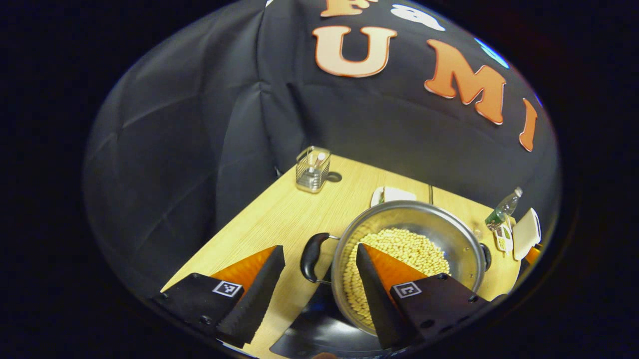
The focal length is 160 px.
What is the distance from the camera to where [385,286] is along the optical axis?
0.068 metres

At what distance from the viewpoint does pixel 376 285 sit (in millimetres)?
74

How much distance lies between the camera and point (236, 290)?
5.6cm

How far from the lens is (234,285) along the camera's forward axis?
6.1 cm

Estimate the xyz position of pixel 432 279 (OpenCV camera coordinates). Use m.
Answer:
(0.066, 0.063, 0.057)

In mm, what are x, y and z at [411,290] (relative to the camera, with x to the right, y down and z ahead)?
(49, 64, 54)

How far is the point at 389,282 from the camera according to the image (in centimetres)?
7.1

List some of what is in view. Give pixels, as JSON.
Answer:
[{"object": "pot", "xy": [439, 234]}, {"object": "wire utensil holder", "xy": [312, 170]}, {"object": "black induction cooktop", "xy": [320, 331]}, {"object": "table", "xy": [280, 214]}]

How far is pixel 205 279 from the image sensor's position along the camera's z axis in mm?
57

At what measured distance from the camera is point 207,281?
5.6 cm

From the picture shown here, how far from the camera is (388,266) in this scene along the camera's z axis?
9.3cm
